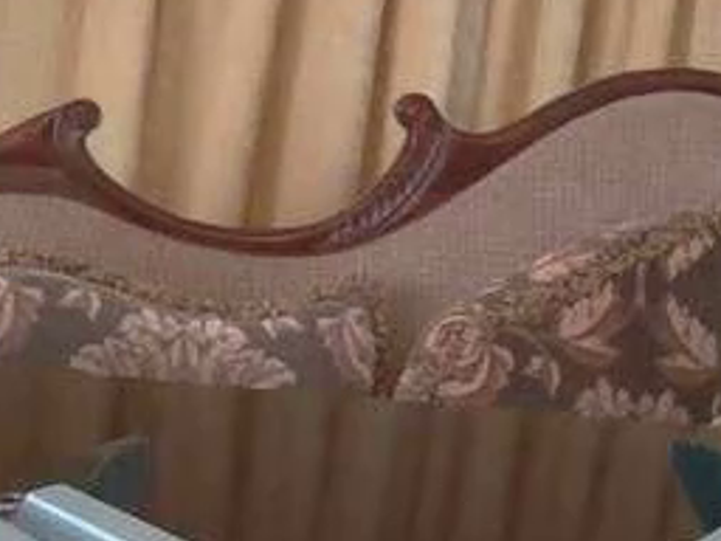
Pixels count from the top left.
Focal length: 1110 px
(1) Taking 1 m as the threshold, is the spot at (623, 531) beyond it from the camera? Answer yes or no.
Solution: no
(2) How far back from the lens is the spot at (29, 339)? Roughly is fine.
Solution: The camera sees the spot at (29, 339) at a depth of 1.5 m.
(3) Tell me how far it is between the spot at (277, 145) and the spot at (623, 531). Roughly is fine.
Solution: The 3D distance between the spot at (277, 145) and the spot at (623, 531) comes to 1.9 m.
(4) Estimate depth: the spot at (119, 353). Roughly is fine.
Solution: In camera coordinates, the spot at (119, 353) has a depth of 1.6 m.
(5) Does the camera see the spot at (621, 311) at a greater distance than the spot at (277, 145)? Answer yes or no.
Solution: no
